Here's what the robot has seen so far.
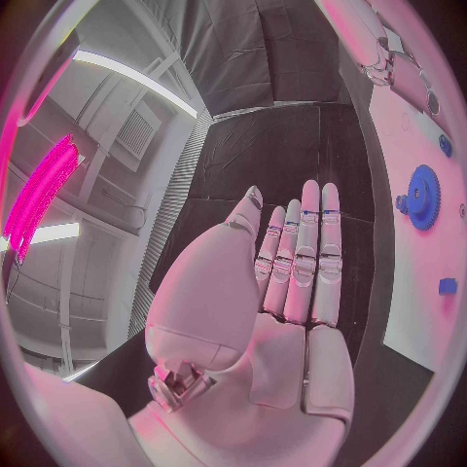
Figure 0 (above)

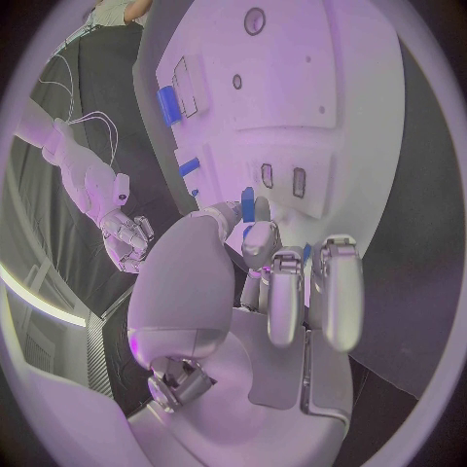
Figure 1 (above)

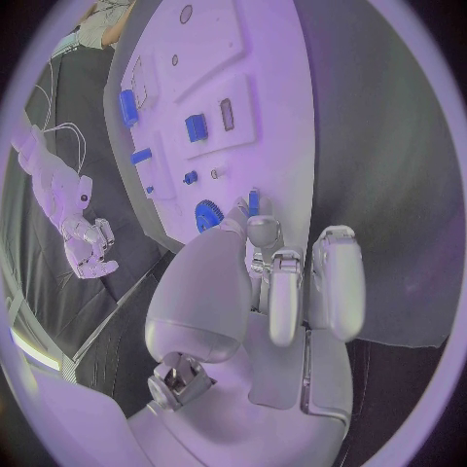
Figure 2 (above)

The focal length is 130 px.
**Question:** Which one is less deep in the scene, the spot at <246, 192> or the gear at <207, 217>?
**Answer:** the spot at <246, 192>

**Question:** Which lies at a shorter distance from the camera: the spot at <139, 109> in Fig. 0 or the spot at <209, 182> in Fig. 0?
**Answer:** the spot at <209, 182> in Fig. 0

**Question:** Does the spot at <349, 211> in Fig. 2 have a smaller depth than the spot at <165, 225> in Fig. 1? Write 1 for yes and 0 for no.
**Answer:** 1

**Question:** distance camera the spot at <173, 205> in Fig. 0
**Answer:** about 1.190m

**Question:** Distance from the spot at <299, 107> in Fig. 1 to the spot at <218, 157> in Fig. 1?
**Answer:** about 0.139m

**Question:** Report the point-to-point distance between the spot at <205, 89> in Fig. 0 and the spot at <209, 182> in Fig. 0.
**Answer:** about 0.792m

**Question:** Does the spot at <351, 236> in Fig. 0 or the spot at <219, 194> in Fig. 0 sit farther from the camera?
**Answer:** the spot at <219, 194> in Fig. 0

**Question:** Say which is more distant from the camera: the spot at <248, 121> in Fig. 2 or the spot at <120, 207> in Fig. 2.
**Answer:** the spot at <120, 207> in Fig. 2

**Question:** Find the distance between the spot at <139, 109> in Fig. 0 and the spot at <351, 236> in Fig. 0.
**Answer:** about 2.475m

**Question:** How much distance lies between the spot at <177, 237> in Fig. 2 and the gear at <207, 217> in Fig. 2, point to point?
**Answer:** about 0.205m

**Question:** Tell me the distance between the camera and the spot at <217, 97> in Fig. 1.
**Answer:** about 0.124m

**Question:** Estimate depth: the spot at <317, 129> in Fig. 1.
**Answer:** about 0.077m

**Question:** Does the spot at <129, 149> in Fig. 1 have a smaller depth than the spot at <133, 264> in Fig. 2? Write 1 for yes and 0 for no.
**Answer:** 1

